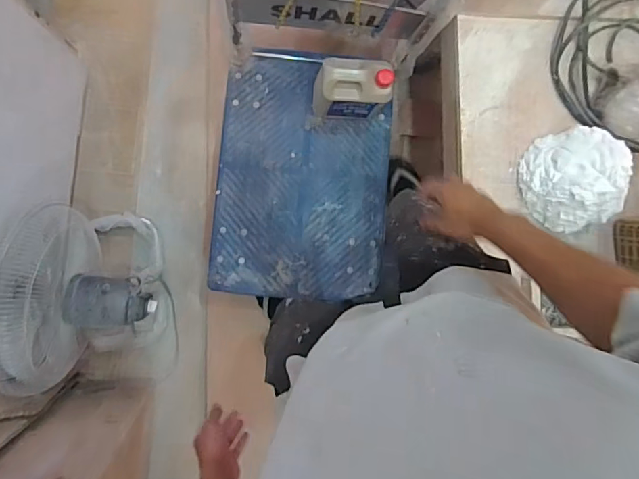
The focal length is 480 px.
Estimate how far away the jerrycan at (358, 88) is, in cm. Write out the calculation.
Edge pixels: (313, 87), (394, 87)
Real size ≈ 21.8 cm
Size in pixels = 394 - 313 = 81 px
Distance = focal length * real size / size in pixels = 480 * 21.8 / 81 = 129.2 cm
